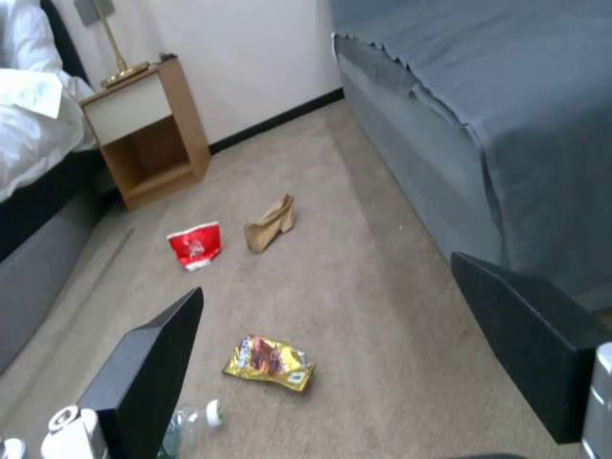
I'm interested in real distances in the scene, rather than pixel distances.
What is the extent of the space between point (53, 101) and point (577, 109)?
148.1 cm

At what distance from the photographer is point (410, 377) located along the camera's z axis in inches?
20.03

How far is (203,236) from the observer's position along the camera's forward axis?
96.2cm

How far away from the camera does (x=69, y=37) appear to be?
1560mm

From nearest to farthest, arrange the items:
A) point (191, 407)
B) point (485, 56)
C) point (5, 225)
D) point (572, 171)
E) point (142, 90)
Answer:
point (572, 171), point (485, 56), point (191, 407), point (5, 225), point (142, 90)

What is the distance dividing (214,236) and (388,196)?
53.0 cm

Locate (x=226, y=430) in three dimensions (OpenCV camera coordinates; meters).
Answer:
(-0.138, 0.268, 0.541)

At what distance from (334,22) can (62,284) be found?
141.4 centimetres

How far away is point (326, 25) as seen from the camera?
5.361 feet

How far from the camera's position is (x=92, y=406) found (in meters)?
0.07

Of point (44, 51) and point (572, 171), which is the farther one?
point (44, 51)

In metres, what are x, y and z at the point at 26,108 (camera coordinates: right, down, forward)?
(-1.011, -0.317, 1.121)

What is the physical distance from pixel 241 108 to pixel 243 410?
142.4cm

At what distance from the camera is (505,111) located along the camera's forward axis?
1.118 feet

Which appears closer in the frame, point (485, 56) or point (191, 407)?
point (485, 56)

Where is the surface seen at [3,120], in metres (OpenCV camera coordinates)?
(-1.019, -0.266, 1.047)

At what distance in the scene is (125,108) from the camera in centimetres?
139.1

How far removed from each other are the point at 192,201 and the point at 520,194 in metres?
1.28

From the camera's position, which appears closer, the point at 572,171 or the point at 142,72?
the point at 572,171

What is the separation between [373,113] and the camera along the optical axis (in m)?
0.90

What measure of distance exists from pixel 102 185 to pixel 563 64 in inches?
79.77

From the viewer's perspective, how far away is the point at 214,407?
527 mm

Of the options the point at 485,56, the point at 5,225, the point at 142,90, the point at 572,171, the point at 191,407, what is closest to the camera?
the point at 572,171
